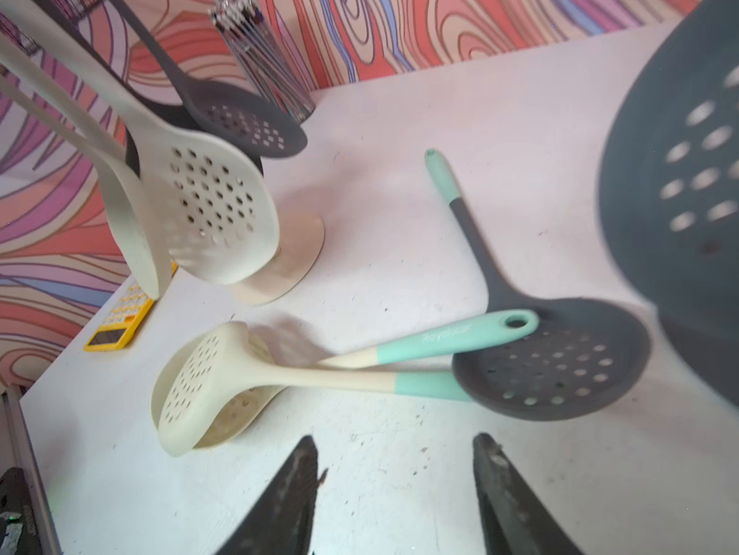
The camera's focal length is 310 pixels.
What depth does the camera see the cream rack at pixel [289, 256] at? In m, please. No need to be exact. 0.39 m
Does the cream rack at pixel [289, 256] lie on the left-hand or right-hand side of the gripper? left
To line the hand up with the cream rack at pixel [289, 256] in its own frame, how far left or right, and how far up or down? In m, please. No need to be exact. left: 0.13 m and down: 0.07 m
